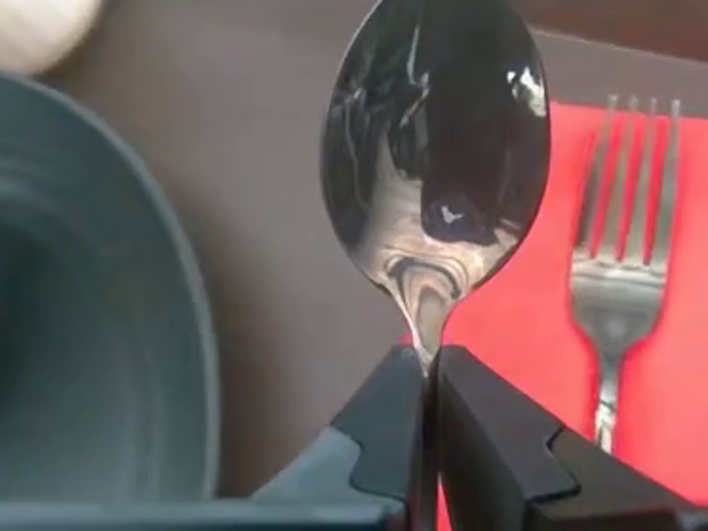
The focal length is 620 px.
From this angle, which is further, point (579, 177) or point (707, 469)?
point (579, 177)

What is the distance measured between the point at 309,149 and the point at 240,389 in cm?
8.0

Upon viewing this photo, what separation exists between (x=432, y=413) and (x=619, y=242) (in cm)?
9.8

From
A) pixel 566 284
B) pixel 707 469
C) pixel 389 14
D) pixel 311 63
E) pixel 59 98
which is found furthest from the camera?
pixel 311 63

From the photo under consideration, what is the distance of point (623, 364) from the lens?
15.8 centimetres

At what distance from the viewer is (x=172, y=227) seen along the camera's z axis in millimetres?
169

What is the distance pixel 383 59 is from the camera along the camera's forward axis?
0.109 m

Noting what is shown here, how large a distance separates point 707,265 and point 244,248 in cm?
13.4

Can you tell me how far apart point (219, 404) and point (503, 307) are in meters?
0.080

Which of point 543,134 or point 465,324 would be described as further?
point 465,324

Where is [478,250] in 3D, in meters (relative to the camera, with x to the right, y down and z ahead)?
(0.022, -0.003, 0.109)

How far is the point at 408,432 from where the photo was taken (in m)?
0.071

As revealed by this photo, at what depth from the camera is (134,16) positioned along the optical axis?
0.779ft

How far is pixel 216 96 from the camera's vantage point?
8.63 inches

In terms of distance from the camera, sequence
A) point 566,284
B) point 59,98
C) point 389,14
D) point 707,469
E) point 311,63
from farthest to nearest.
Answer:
point 311,63 → point 59,98 → point 566,284 → point 707,469 → point 389,14

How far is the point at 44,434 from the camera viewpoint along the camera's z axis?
0.625 feet

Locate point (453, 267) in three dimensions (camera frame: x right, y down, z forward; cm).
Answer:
(1.8, 0.0, 11.0)

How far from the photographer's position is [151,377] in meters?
0.185

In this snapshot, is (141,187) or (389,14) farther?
(141,187)

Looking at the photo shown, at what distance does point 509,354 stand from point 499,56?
0.285ft

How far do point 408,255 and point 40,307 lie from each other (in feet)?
0.467

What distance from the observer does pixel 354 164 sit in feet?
0.362

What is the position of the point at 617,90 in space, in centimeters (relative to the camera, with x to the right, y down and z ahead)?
(7.9, -5.2, 18.2)
